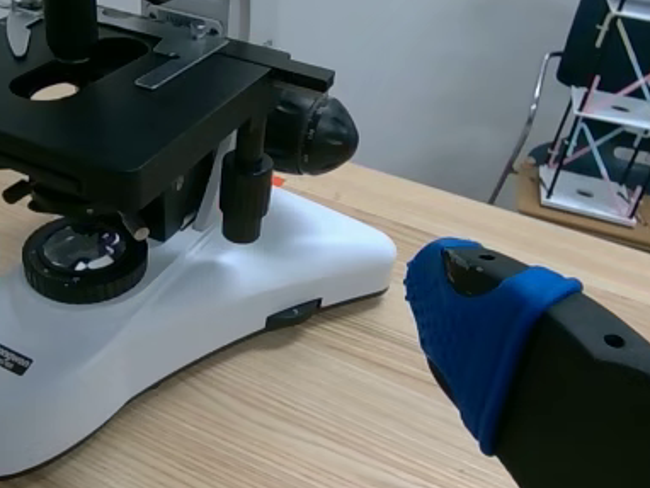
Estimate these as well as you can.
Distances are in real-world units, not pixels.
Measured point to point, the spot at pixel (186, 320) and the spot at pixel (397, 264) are 20.9 cm apart.
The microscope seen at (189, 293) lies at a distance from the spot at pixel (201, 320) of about 1.7 cm.
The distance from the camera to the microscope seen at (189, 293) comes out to 36.3 cm.
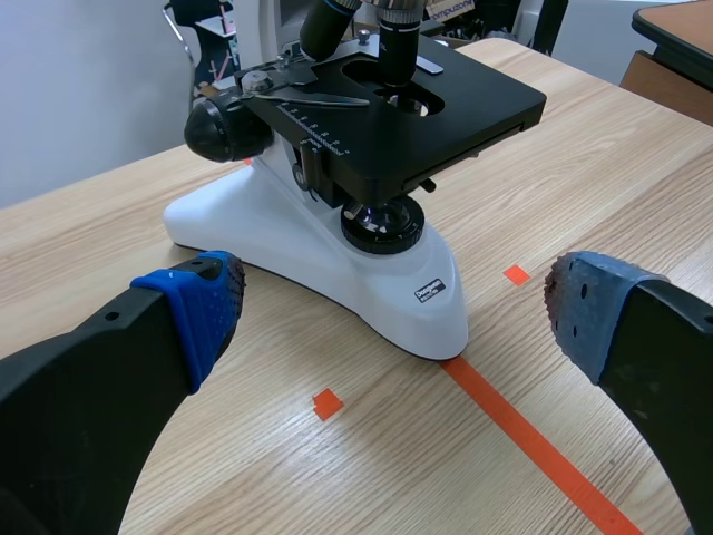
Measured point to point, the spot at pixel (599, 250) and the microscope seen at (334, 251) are 27.4 cm apart.
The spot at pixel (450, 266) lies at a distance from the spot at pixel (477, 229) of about 13.0 cm.
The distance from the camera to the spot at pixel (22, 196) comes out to 113.8 cm.
